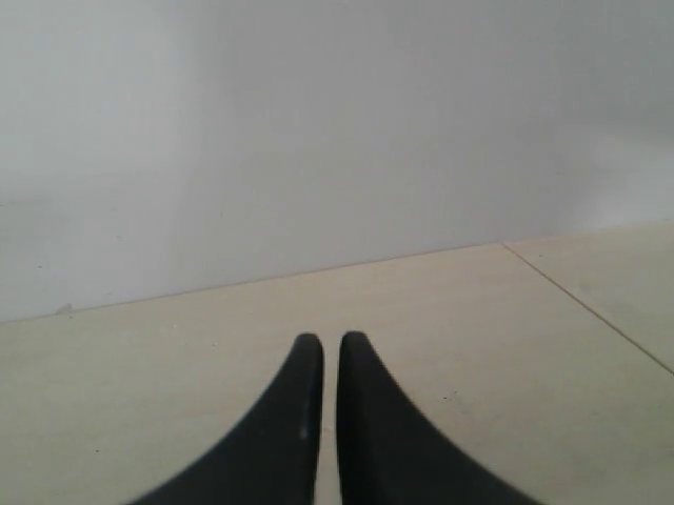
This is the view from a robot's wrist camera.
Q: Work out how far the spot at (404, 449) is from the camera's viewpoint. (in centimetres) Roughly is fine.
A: It's about 7 centimetres away.
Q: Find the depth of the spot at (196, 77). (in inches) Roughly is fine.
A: About 23 inches.
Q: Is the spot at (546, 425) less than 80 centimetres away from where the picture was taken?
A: Yep.
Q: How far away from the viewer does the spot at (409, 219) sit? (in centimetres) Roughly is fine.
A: It's about 70 centimetres away.
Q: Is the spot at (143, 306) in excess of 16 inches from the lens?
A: Yep.
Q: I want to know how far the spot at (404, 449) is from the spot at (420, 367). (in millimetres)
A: My estimate is 429 millimetres.
